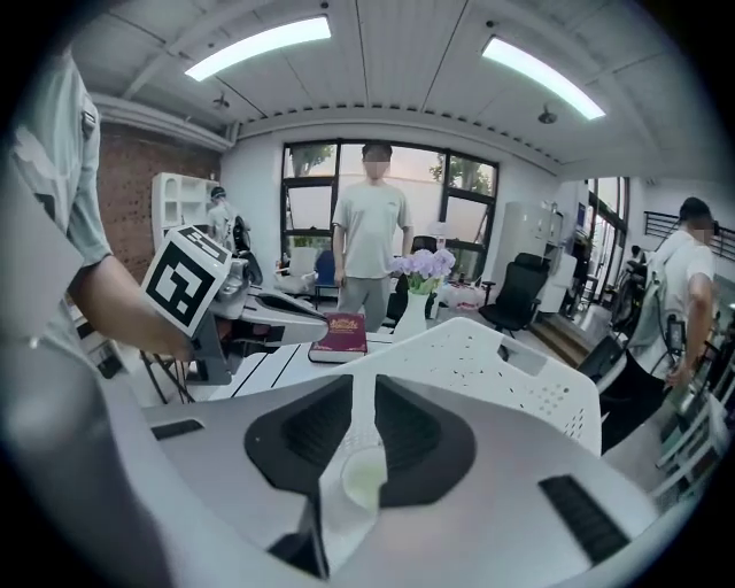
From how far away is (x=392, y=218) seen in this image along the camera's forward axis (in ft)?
3.700

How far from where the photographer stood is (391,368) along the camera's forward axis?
0.691 ft

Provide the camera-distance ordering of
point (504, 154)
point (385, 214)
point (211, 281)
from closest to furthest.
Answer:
point (211, 281) → point (385, 214) → point (504, 154)

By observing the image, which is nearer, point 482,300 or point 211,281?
point 211,281

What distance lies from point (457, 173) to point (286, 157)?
9.164 feet

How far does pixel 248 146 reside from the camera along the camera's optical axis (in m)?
1.933

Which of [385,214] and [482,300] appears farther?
[482,300]

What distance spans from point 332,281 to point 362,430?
88.40 inches

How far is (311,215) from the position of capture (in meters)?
2.717

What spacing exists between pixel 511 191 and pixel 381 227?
8.713 feet

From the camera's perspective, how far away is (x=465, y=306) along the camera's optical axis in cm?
242.6

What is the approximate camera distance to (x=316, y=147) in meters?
2.248

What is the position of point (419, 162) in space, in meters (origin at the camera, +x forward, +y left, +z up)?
(2.277, -0.804, 2.011)

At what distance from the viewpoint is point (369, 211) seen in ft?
3.579

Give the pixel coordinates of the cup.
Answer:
(364,474)

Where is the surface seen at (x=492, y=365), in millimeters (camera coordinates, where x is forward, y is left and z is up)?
(248, -213, -128)

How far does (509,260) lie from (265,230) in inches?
143.46

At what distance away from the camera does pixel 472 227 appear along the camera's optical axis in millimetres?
2620
